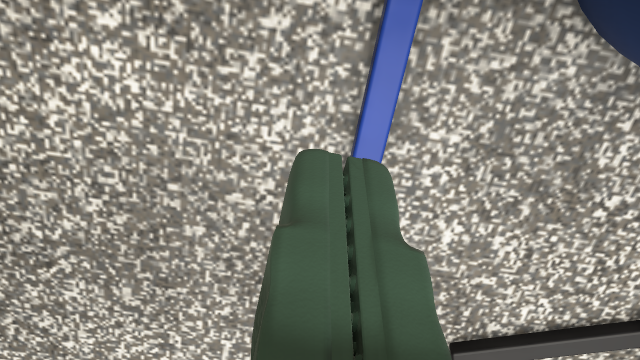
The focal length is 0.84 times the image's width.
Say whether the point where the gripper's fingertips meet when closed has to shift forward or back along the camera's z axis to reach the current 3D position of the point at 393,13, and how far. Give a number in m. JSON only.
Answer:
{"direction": "forward", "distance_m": 0.066}

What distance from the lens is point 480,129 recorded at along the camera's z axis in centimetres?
24.9

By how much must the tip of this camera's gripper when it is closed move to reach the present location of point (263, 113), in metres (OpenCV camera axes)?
(-0.029, -0.024, 0.100)

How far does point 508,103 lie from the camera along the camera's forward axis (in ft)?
0.794

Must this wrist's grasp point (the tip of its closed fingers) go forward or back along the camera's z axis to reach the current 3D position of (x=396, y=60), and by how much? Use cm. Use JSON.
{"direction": "forward", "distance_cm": 7.6}

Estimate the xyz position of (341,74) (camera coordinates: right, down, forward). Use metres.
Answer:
(0.009, -0.046, 0.236)

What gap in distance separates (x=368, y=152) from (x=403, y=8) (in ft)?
0.213

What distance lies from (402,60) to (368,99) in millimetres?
22

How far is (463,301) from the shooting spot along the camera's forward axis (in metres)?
0.304

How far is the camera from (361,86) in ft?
0.783

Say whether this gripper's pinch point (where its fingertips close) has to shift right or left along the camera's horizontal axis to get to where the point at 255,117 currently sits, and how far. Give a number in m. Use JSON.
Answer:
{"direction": "left", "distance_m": 0.033}

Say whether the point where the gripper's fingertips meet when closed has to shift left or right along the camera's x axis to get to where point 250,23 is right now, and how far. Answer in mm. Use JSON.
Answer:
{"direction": "left", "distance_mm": 33}

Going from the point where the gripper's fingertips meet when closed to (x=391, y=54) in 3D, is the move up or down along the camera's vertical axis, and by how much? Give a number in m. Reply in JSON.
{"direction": "up", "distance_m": 0.045}

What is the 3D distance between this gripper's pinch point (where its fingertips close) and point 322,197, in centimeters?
4.2

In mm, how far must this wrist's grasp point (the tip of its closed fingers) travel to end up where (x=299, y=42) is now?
98

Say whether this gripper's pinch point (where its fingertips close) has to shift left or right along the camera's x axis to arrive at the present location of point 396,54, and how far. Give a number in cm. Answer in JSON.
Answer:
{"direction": "right", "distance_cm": 2.8}

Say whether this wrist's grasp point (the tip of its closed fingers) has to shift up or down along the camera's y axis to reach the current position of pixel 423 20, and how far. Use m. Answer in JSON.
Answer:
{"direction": "up", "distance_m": 0.060}

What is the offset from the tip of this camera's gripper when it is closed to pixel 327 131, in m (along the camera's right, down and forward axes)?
(0.000, -0.016, 0.104)

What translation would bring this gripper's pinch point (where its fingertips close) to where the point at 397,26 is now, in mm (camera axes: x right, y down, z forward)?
(27, -55, 69)
